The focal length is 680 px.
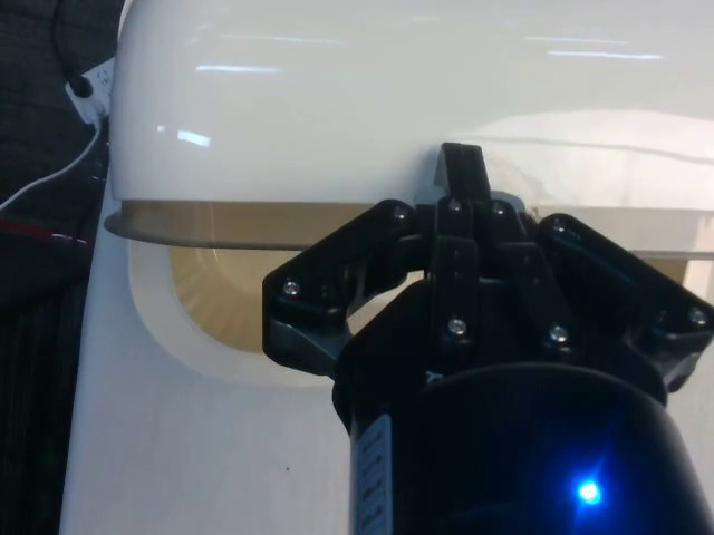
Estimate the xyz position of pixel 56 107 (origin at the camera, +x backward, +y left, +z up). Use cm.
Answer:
(-133.3, 59.0, 33.5)

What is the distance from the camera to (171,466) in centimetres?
57.0

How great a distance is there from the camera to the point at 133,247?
0.399 m

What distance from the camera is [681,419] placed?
1.853ft

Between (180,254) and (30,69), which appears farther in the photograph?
(30,69)

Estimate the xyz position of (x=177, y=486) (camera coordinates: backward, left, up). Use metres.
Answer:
(-0.573, 0.152, -0.174)

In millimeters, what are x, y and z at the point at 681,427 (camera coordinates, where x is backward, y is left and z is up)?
(-566, -266, -123)

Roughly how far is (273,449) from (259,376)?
0.182 meters

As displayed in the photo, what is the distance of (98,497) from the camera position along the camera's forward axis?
574mm

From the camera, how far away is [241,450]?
56.9 cm

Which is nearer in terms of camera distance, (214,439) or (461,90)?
(461,90)

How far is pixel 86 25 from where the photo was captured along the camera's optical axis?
4.280 ft

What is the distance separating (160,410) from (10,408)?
85.0cm

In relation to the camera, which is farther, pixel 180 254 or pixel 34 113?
pixel 34 113

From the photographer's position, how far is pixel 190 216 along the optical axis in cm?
26.3

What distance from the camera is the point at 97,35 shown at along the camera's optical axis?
1.308 m

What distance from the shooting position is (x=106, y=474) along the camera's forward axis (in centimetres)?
57.1

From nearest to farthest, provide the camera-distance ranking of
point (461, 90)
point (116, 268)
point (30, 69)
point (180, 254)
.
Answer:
1. point (461, 90)
2. point (180, 254)
3. point (116, 268)
4. point (30, 69)

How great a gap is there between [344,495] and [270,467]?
6.7 centimetres

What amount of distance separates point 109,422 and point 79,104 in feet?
3.077

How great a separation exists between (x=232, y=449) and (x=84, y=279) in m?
0.735

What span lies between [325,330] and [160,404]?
1.446ft

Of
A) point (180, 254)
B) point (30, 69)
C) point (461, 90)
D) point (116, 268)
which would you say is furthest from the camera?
point (30, 69)
